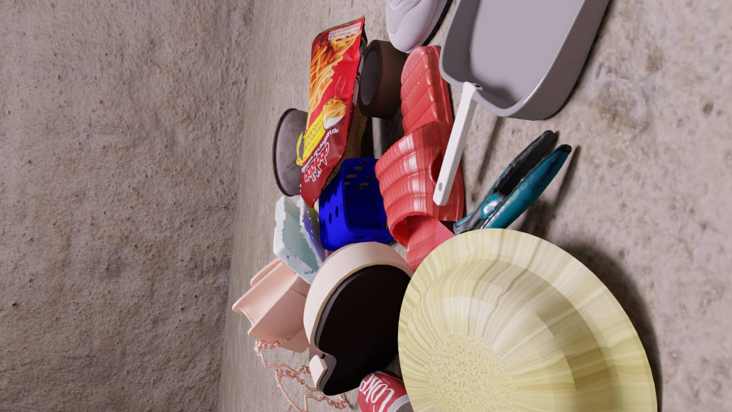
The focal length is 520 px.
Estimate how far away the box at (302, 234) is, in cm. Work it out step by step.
Opposite edges: (301, 197), (296, 273)
True size across the view ≈ 10.2 cm
Size in the image = √((301 - 296)² + (273 - 197)²) = 76 px
Distance from the camera = focal length × true size / size in the image = 520 × 10.2 / 76 = 69.8 cm
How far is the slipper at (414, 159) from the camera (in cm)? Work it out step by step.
Opposite edges: (406, 60), (435, 248)
True size across the view ≈ 18.8 cm
Size in the image = √((435 - 406)² + (248 - 60)²) = 190 px
Distance from the camera = focal length × true size / size in the image = 520 × 18.8 / 190 = 51.5 cm
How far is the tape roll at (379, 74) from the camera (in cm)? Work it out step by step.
Opposite edges: (386, 41), (376, 117)
True size across the view ≈ 9.6 cm
Size in the image = √((386 - 376)² + (117 - 41)²) = 77 px
Distance from the camera = focal length × true size / size in the image = 520 × 9.6 / 77 = 64.8 cm
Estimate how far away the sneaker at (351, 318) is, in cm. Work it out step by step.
Opposite edges: (366, 242), (335, 395)
True size across the view ≈ 16.4 cm
Size in the image = √((366 - 335)² + (395 - 242)²) = 156 px
Distance from the camera = focal length × true size / size in the image = 520 × 16.4 / 156 = 54.7 cm
